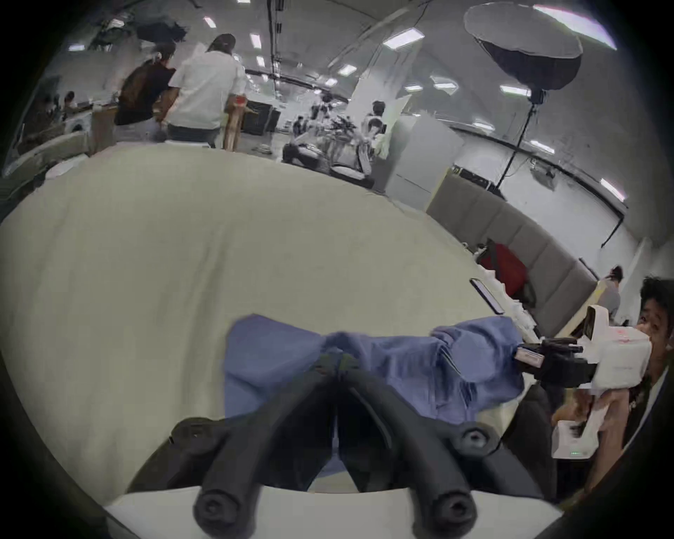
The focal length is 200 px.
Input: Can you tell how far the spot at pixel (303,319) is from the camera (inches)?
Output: Looks like 8.4 in.
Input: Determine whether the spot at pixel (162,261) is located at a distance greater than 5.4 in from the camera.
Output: yes
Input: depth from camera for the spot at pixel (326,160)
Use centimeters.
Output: Approximately 375.2 cm.
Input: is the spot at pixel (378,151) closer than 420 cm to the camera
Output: yes
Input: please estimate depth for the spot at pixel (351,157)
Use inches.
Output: Roughly 129.9 in from the viewpoint.
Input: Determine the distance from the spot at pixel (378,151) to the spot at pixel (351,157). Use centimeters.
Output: About 51.2 cm apart.
